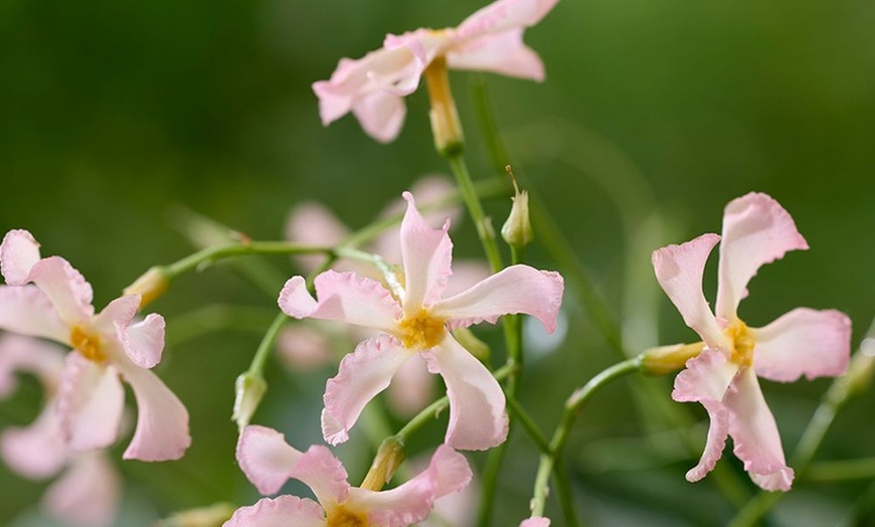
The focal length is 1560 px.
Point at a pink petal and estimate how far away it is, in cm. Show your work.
Location: (507, 298)
Edge pixels: (432, 310), (563, 289)
Size in the image = sqrt((563 - 432)**2 + (310 - 289)**2) = 133 px
Real size ~ 1.0 cm
Depth = focal length * real size / size in the image = 1560 * 1.0 / 133 = 11.7 cm
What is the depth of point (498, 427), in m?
0.122
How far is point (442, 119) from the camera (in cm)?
15.0
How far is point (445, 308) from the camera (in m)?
0.127
